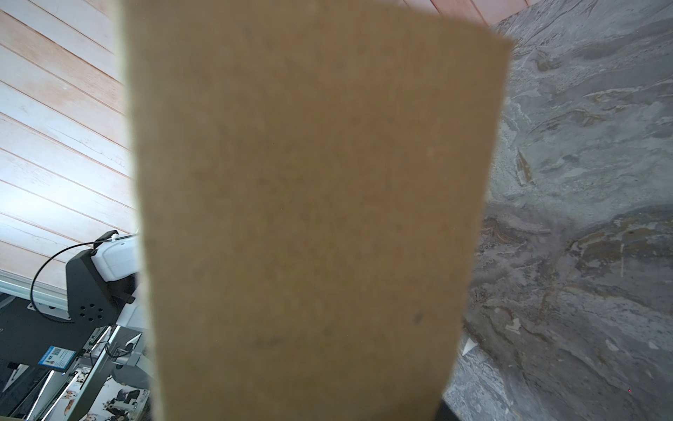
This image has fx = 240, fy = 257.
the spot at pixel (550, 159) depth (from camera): 10.4 in
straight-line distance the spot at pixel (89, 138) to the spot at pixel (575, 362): 37.5 in
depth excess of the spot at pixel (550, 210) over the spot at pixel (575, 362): 2.3 in
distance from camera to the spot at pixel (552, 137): 10.7 in
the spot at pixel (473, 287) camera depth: 10.7 in
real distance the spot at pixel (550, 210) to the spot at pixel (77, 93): 37.4 in
